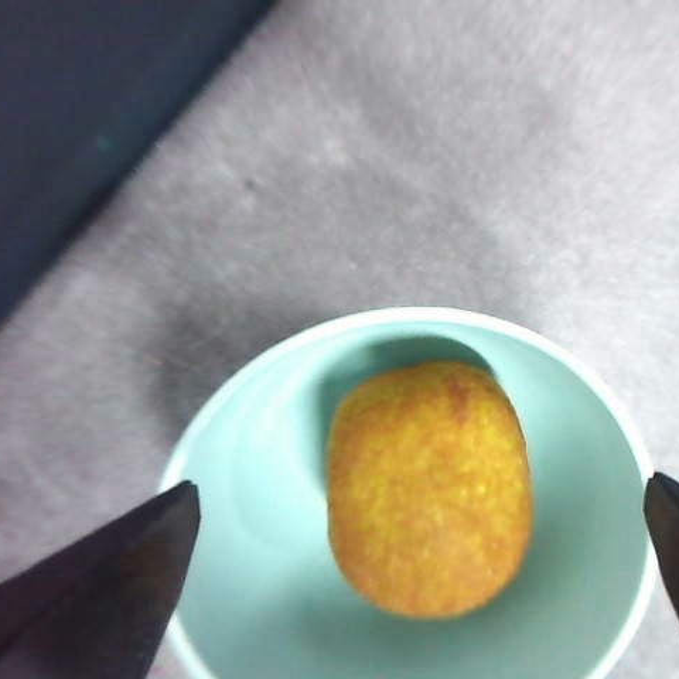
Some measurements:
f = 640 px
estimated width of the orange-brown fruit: 2.2 inches
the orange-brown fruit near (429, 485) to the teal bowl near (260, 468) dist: 2.2 inches
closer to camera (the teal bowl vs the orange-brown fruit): the orange-brown fruit
